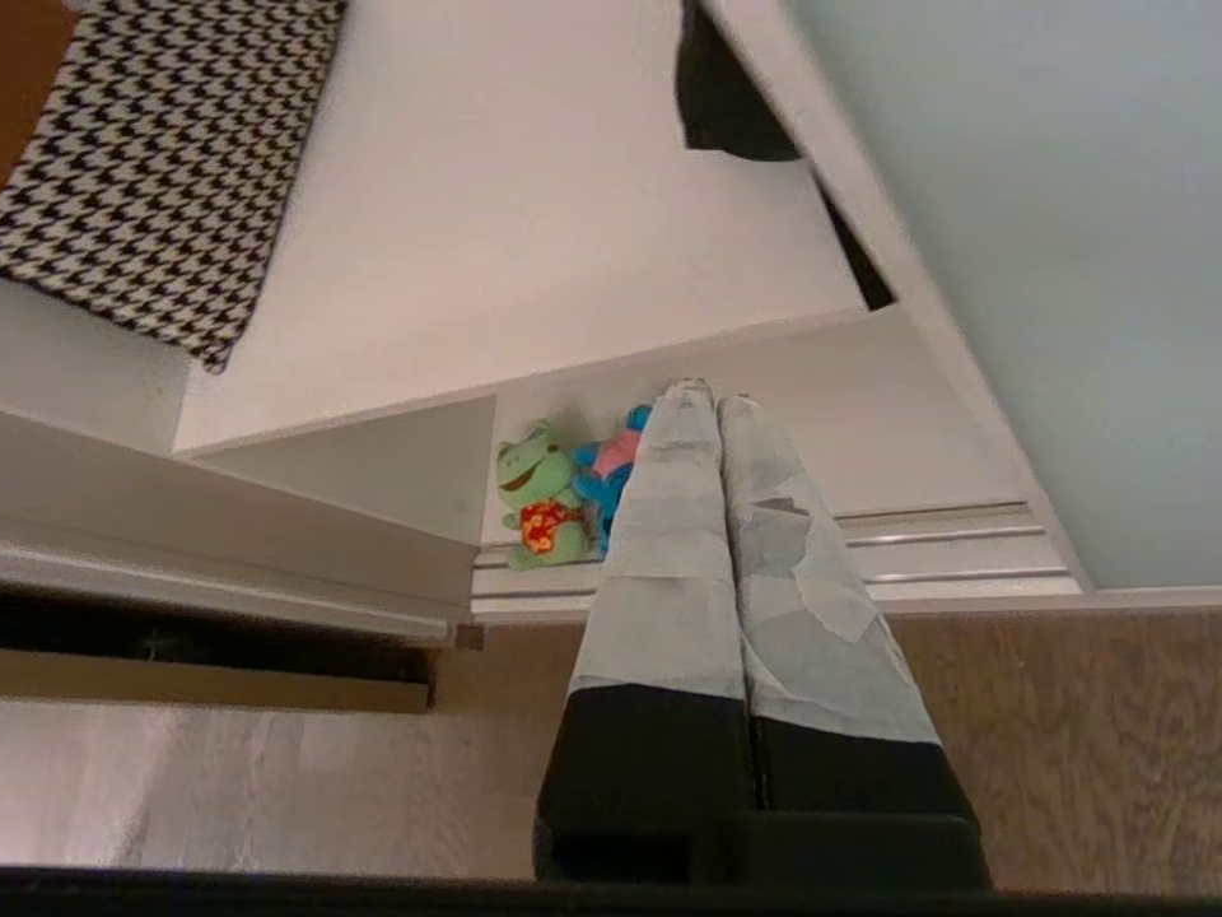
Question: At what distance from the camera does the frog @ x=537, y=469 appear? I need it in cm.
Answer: 105.4 centimeters

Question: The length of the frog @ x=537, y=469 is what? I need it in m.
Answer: 0.182 meters

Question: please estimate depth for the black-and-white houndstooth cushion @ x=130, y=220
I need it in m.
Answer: 0.685 meters

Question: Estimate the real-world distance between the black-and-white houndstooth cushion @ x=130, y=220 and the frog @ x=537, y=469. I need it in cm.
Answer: 52.1 centimeters

